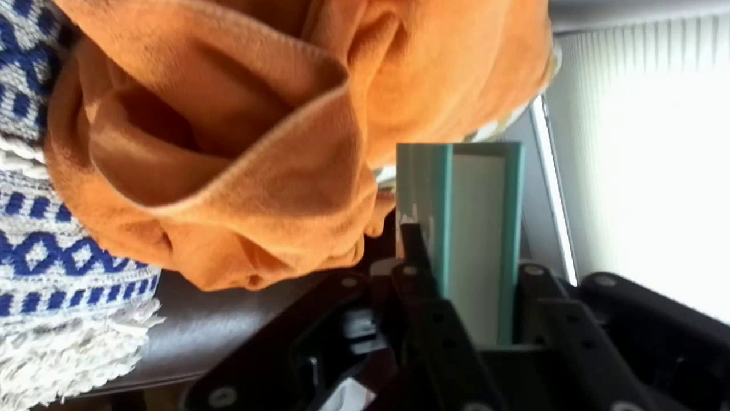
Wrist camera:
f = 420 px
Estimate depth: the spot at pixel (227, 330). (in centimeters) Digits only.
65.8

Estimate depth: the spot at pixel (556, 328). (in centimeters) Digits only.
9.3

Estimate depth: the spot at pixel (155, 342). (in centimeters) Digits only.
57.4

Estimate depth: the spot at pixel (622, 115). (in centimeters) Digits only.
84.7

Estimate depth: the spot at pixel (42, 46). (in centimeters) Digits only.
32.9

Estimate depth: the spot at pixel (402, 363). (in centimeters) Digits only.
10.9

